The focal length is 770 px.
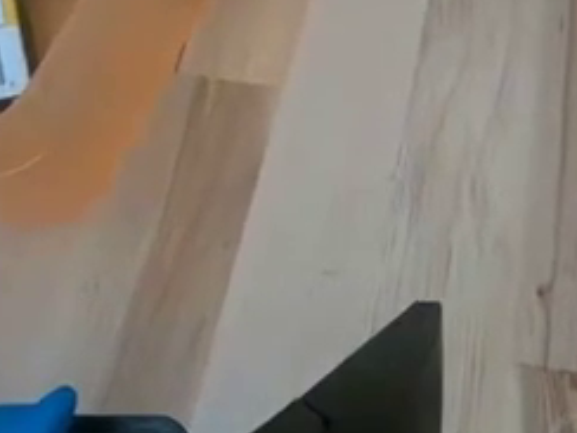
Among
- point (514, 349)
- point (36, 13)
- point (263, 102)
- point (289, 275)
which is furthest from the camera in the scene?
point (36, 13)

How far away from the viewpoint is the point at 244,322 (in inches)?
9.40

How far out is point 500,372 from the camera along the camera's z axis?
8.68 inches

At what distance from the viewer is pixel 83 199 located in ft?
0.840

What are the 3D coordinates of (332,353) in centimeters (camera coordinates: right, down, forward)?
(1.4, 4.1, 23.1)

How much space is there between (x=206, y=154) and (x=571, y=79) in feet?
0.424

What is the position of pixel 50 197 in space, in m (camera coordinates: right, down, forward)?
(-0.066, -0.006, 0.240)

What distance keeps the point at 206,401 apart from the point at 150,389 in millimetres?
17

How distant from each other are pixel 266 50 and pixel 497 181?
9.6cm

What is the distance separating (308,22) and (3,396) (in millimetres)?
156

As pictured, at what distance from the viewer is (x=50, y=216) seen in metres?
0.254

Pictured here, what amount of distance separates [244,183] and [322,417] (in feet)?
0.628

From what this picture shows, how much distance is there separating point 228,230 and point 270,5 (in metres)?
0.091

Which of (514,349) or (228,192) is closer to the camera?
(514,349)

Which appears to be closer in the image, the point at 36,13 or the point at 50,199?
the point at 50,199

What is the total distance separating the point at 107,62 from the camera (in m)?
0.233

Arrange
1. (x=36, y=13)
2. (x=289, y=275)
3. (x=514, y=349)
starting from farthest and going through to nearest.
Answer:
(x=36, y=13), (x=289, y=275), (x=514, y=349)

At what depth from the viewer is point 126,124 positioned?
0.853 feet

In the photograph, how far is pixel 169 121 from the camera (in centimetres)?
27.3

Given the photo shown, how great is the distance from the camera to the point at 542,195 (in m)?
0.243

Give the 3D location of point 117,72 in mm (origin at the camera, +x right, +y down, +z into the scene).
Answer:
(-49, -43, 242)

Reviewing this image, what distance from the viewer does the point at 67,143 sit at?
22.6 centimetres
